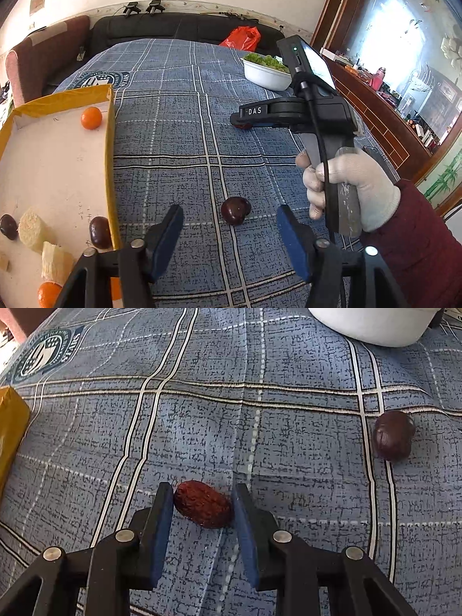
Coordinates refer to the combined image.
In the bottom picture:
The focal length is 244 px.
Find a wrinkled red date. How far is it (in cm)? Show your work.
Location: (202, 508)
Opposite edges: (194, 522), (212, 486)
Span in the image = √((212 − 194)² + (522 − 486)²) = 40 px
Physical span ≈ 2.0 cm
Depth = focal length × physical span ÷ span in the image = 244 × 2.0 ÷ 40 = 12.2 cm
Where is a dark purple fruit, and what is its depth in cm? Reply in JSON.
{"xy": [393, 434], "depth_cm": 10.1}
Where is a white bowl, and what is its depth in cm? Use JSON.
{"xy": [362, 315], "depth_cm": 12.2}
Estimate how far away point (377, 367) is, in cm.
12.7
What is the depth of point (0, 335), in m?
2.158
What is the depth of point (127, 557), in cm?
7.1
